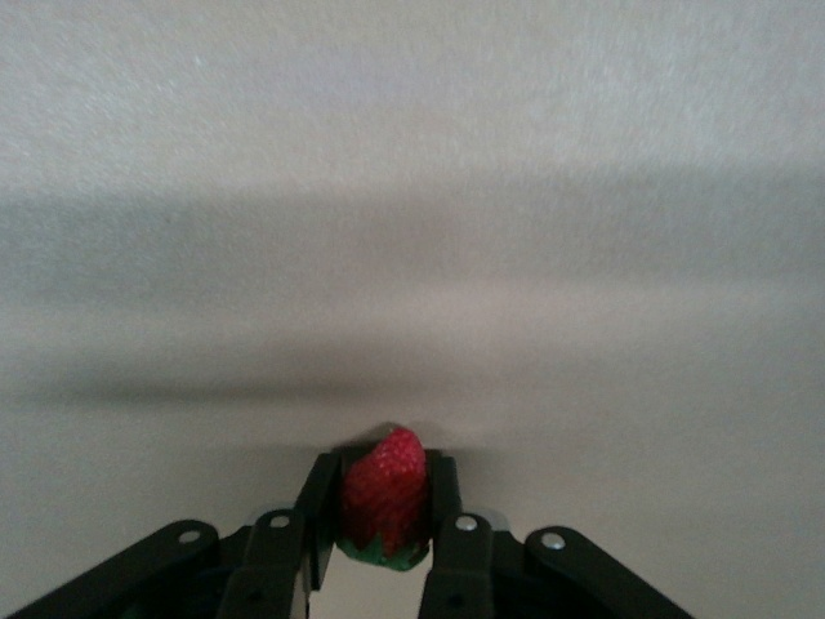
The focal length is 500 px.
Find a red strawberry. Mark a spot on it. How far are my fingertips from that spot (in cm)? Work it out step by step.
Where the fingertips would meet: at (385, 503), depth ~ 16.4 cm
Red strawberry: at (384, 489), depth ~ 13.7 cm
Ahead = object depth - fingertip depth = 13.7 - 16.4 = -2.7 cm
Right of the fingertips ~ 0.2 cm
Down from the fingertips ~ -1.4 cm
Distance = sqrt(ahead**2 + right**2 + down**2) = sqrt((-2.7)**2 + 0.2**2 + (-1.4)**2) = 3.0 cm
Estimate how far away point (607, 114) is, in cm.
13.0
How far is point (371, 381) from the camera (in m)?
0.150
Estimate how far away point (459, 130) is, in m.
0.130
